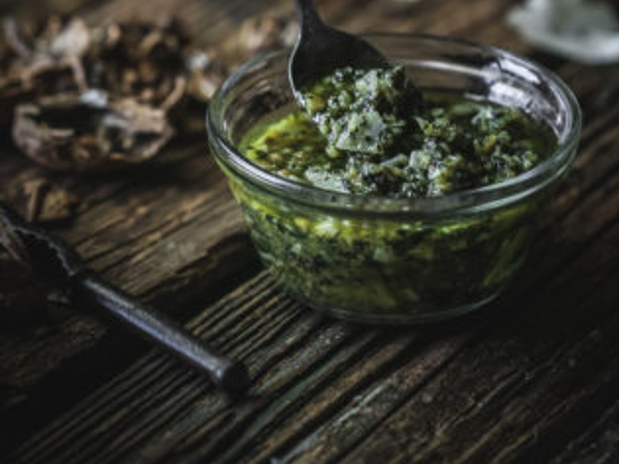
- Can you estimate how far the clear glass bowl rim @ x=403, y=205 is from the metal spoon @ x=315, y=32? Answer in a sentence.
- The Euclidean distance from the metal spoon @ x=315, y=32 to the clear glass bowl rim @ x=403, y=205 measures 3.5 inches.
- the glass bowl @ x=395, y=231 how wide
Answer in a sentence.
- The real width of the glass bowl @ x=395, y=231 is roughly 3.4 inches.
- In terms of depth, which comes first from the camera: the clear glass bowl rim @ x=403, y=205 or the metal spoon @ x=315, y=32? Answer in a sentence.
- Of the clear glass bowl rim @ x=403, y=205 and the metal spoon @ x=315, y=32, nearest the camera position is the clear glass bowl rim.
